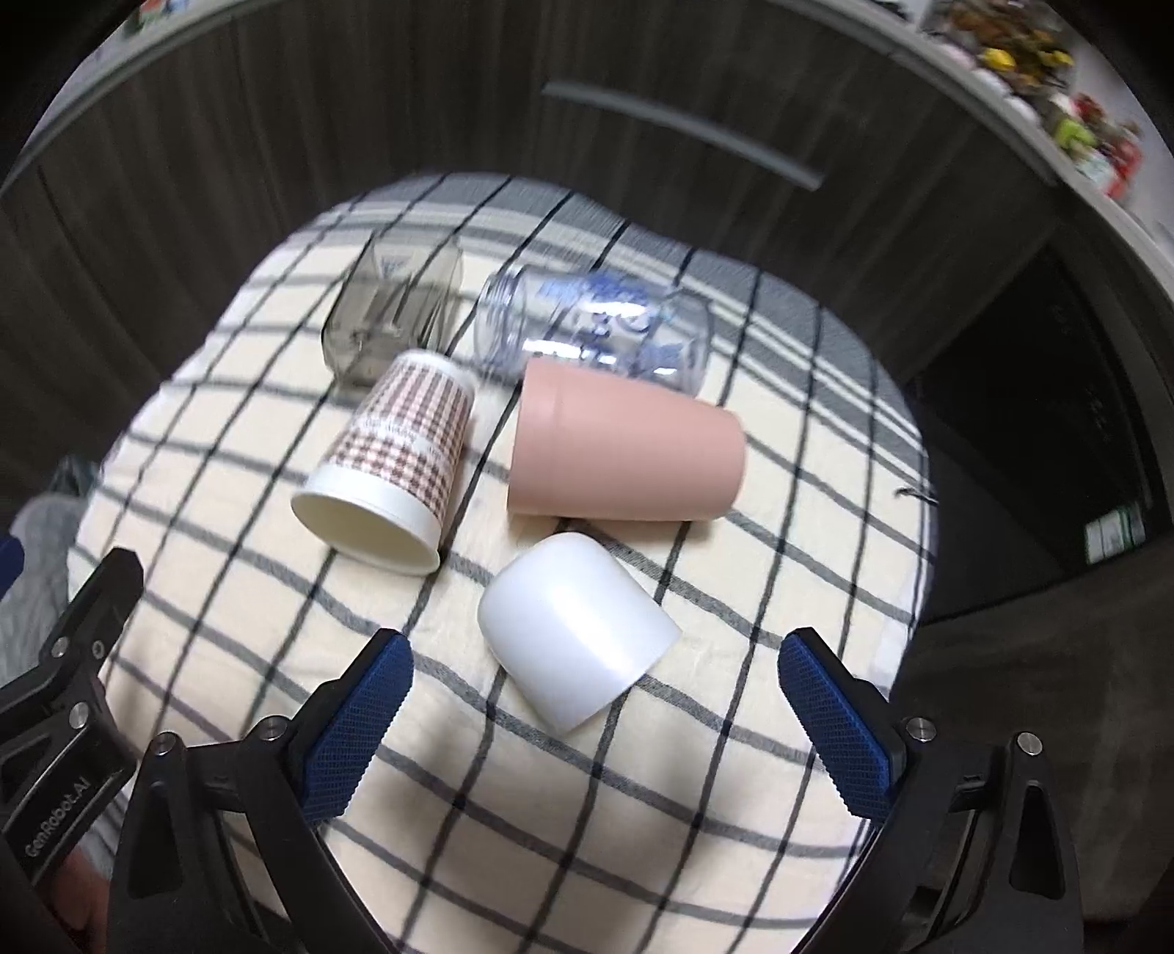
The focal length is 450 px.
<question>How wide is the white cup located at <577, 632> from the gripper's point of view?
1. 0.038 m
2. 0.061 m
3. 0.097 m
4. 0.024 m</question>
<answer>2</answer>
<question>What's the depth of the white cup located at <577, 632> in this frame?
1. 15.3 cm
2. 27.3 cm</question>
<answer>1</answer>
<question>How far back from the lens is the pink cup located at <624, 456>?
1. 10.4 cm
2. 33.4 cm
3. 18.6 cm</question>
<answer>3</answer>
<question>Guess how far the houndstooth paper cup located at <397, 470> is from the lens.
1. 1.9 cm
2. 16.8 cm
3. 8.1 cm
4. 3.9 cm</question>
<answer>2</answer>
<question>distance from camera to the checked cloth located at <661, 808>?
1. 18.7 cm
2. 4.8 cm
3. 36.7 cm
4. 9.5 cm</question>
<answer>1</answer>
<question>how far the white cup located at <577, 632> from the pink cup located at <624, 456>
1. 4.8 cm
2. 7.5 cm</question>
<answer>2</answer>
